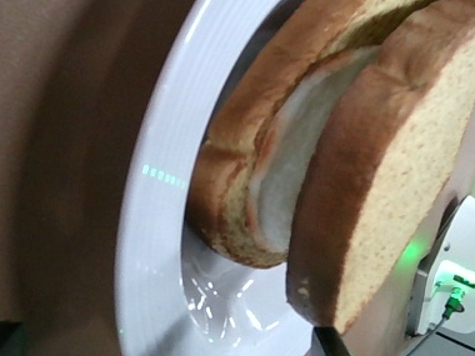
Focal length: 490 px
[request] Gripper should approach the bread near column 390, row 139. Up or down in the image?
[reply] Up
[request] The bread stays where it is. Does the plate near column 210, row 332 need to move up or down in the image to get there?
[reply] Up
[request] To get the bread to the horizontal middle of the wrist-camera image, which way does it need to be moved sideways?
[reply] Left
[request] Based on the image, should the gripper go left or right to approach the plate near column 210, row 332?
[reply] Right
